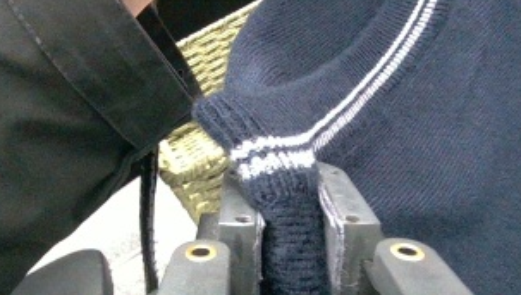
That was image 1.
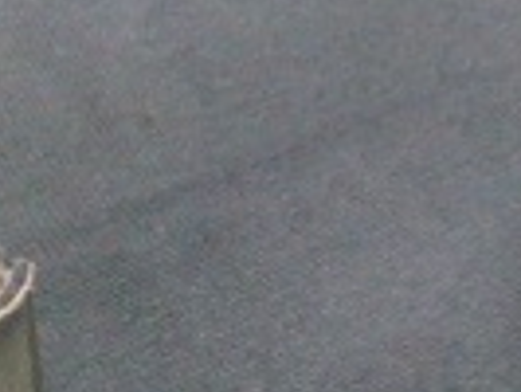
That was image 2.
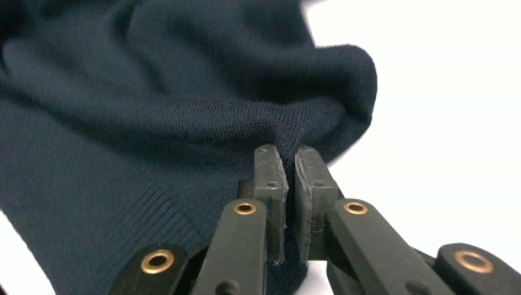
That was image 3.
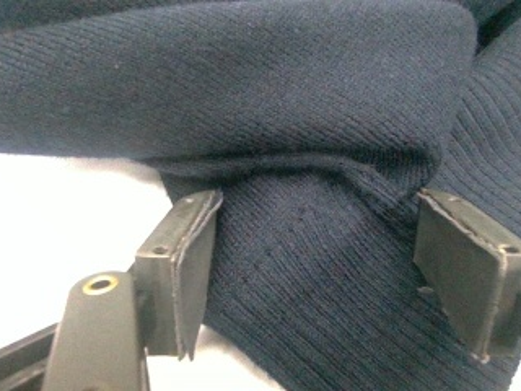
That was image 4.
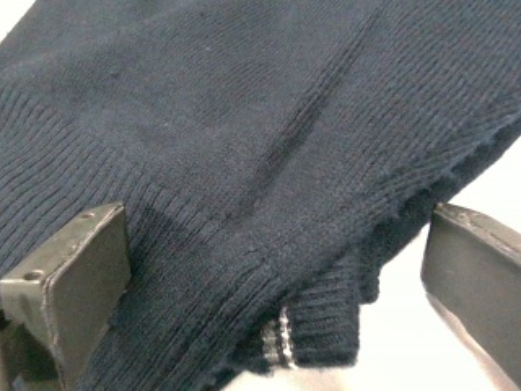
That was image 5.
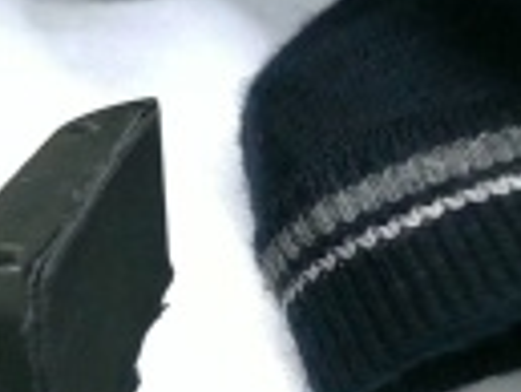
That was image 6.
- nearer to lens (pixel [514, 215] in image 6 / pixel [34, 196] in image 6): pixel [34, 196] in image 6
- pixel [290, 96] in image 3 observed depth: 15 cm
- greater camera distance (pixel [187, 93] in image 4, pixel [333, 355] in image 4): pixel [187, 93] in image 4
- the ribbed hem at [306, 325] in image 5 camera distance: 9 cm
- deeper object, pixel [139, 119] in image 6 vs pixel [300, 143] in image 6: pixel [300, 143] in image 6
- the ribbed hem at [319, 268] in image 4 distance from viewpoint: 10 cm
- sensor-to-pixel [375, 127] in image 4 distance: 9 cm
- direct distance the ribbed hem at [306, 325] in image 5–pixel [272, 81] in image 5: 8 cm
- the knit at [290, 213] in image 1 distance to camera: 9 cm
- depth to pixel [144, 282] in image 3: 5 cm
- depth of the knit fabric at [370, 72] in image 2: 18 cm
